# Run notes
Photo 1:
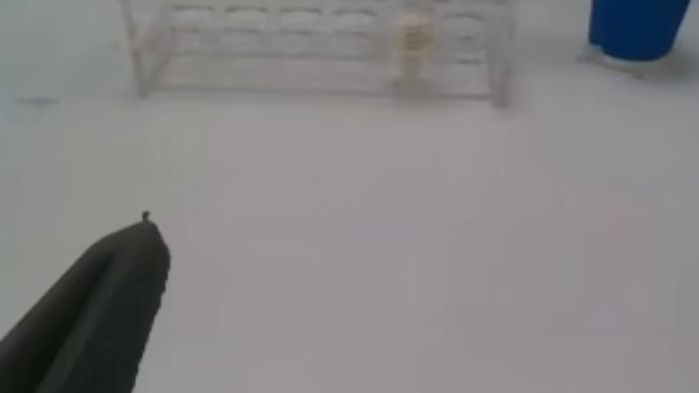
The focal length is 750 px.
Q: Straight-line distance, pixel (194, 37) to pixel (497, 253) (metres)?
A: 0.256
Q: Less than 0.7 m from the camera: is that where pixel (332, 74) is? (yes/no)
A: Yes
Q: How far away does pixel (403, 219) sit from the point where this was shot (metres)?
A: 0.389
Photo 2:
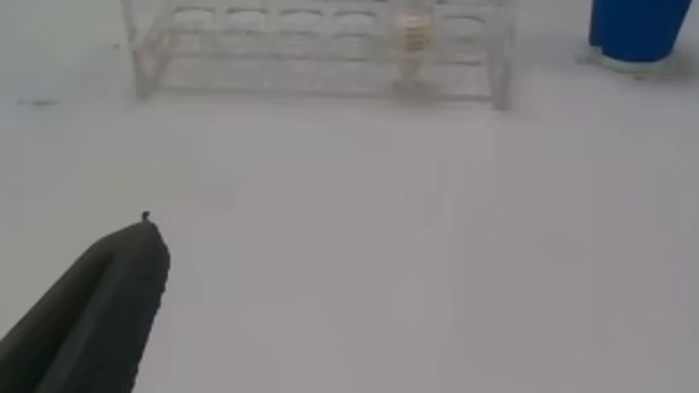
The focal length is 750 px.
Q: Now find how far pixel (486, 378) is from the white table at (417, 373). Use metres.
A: 0.029
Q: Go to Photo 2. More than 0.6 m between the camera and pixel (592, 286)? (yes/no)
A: No
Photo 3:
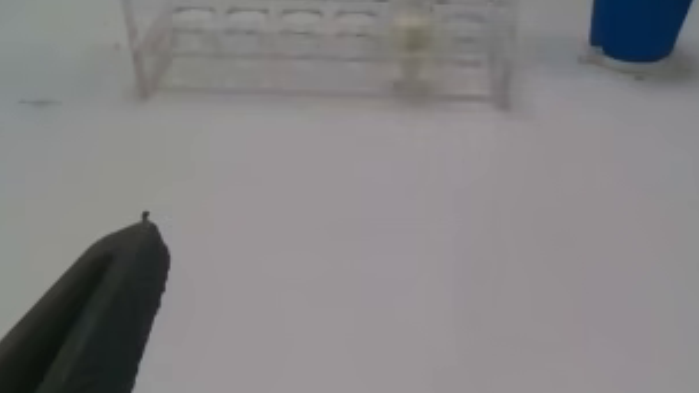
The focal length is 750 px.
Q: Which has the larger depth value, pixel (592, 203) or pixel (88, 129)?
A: pixel (88, 129)
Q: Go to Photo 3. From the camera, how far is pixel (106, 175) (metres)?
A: 0.424
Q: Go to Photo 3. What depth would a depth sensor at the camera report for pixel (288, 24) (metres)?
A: 0.469
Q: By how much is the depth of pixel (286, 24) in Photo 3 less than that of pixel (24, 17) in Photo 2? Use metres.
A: 0.133
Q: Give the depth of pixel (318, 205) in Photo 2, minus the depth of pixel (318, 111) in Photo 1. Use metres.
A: -0.078
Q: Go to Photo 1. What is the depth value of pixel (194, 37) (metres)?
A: 0.503
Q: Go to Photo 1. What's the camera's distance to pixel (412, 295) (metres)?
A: 0.343
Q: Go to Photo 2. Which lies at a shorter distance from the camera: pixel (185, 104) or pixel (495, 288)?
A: pixel (495, 288)
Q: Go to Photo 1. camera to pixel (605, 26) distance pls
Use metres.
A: 0.525
